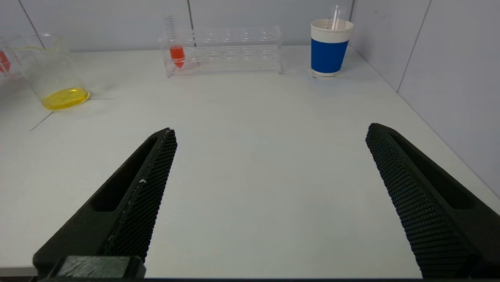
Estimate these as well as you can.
**Question:** Not the length, the width: how wide is the blue-and-white paper cup in inches? Format: JSON
**Answer:** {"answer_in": 2.5}

